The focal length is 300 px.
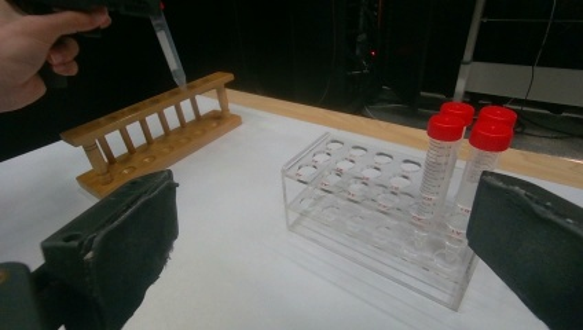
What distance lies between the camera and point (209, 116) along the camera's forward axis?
0.511 m

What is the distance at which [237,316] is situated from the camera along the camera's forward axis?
22.4cm

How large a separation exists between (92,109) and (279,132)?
90.0cm

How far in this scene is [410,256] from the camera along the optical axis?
0.723 ft

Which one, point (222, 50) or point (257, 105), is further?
point (222, 50)

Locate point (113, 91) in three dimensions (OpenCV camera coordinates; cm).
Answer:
(-66.1, -27.2, 110.7)

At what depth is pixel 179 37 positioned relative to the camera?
4.396ft

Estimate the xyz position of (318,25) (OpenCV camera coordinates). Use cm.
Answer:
(13.4, -67.8, 145.4)

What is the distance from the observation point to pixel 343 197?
229 millimetres

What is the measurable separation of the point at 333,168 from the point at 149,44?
1.250m

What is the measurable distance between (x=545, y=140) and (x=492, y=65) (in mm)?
485

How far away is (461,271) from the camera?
198 mm

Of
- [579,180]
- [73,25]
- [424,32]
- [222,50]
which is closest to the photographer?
[73,25]

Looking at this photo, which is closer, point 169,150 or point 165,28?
point 165,28

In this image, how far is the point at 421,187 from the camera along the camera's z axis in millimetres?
221

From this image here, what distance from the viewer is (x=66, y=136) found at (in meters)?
0.319

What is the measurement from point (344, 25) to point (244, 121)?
119.8cm

